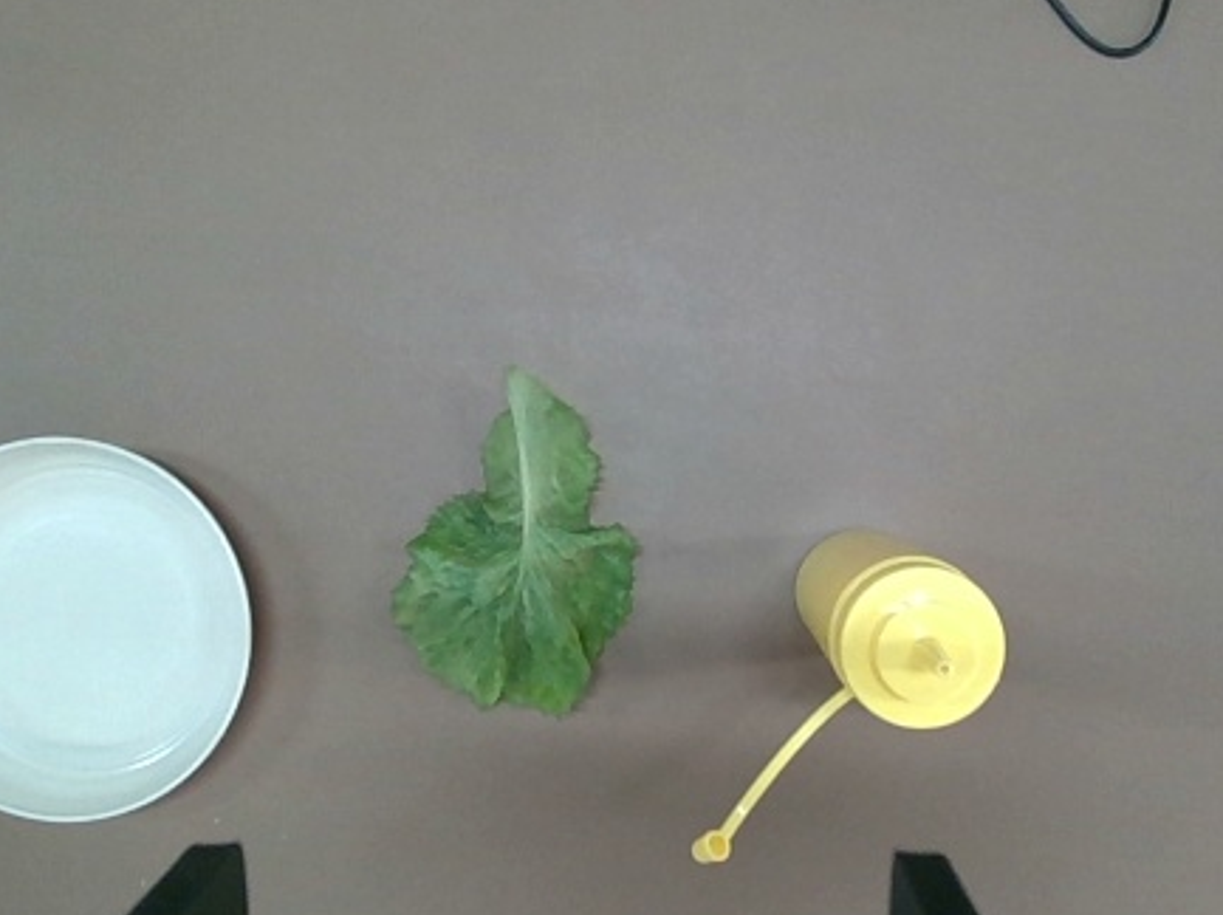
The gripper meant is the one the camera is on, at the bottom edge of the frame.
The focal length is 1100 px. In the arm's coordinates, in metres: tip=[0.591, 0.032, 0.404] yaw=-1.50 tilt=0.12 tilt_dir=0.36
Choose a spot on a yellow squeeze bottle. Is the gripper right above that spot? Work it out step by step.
Yellow squeeze bottle: pixel (910, 634)
Going straight down, the gripper lands at: (651, 596)
Gap right in the image ≈ 0.098 m
Gap up in the image ≈ 0.003 m
Image right, in the arm's axes = (cos(yaw), sin(yaw)) = (cos(-1.50), sin(-1.50)) = (0.071, -0.997)
Image up, in the arm's axes = (-sin(yaw), cos(yaw)) = (0.997, 0.071)
Move = gap right * image right + gap up * image up = 0.098 * (0.071, -0.997) + 0.003 * (0.997, 0.071) = (0.010, -0.097) m
Goal = tip + move = (0.591, 0.032) + (0.010, -0.097) = (0.601, -0.065) m
Distance to move = sqrt(0.010^2 + (-0.097)^2) = 0.098 m
Lined up (within 0.02 m)? 0.098 >= 0.02, so no
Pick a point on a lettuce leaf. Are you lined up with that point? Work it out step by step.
Lettuce leaf: pixel (515, 591)
Going straight down, the gripper lands at: (651, 596)
Gap right in the image ≈ -0.069 m
Gap up in the image ≈ 0.005 m
Image right, in the arm's axes = (cos(yaw), sin(yaw)) = (cos(-1.50), sin(-1.50)) = (0.071, -0.997)
Image up, in the arm's axes = (-sin(yaw), cos(yaw)) = (0.997, 0.071)
Move = gap right * image right + gap up * image up = -0.069 * (0.071, -0.997) + 0.005 * (0.997, 0.071) = (0.000, 0.069) m
Goal = tip + move = (0.591, 0.032) + (0.000, 0.069) = (0.591, 0.101) m
Distance to move = sqrt(0.000^2 + 0.069^2) = 0.069 m
Lined up (within 0.02 m)? 0.069 >= 0.02, so no
